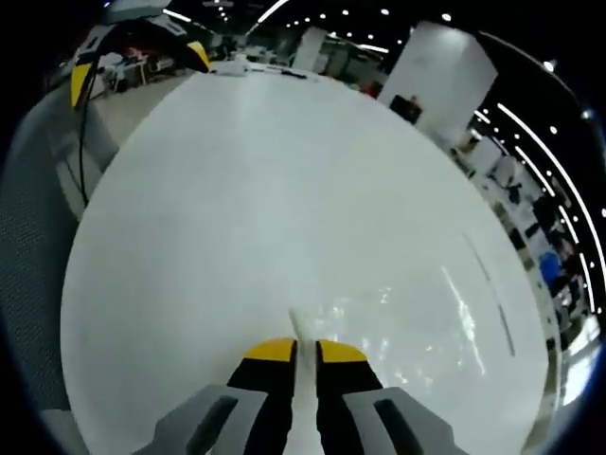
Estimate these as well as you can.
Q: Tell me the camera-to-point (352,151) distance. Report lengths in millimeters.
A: 412
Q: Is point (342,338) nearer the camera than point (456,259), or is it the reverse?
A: point (342,338)
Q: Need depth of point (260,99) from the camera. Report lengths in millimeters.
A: 445
